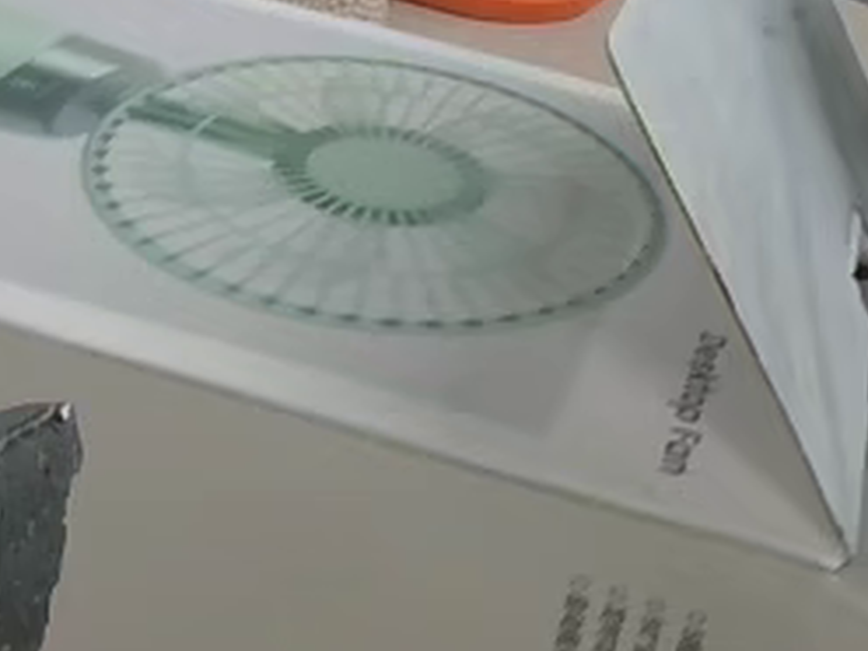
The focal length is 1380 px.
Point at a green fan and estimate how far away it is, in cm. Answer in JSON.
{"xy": [393, 197], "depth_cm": 25.0}
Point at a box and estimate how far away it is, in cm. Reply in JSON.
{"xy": [470, 505], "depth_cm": 19.6}
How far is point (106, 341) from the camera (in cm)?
20.1
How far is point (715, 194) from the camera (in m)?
0.180
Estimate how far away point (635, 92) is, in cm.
16.4
